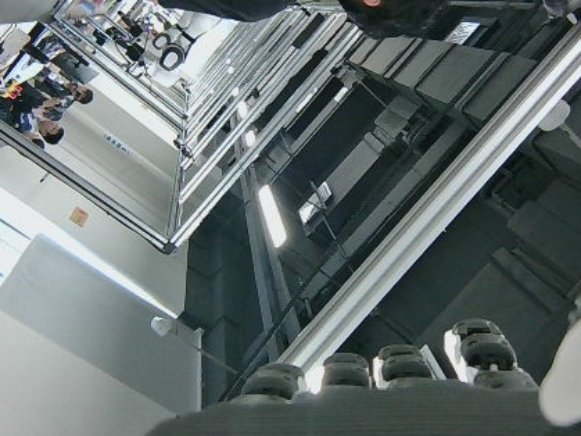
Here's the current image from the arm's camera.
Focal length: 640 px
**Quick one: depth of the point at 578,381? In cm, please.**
8.4 cm

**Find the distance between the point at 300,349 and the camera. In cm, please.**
69.1 cm

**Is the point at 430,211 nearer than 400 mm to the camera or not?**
no

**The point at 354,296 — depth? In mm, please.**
681 mm

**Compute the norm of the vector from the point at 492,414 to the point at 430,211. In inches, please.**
22.6 in

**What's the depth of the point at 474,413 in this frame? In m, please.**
0.098 m

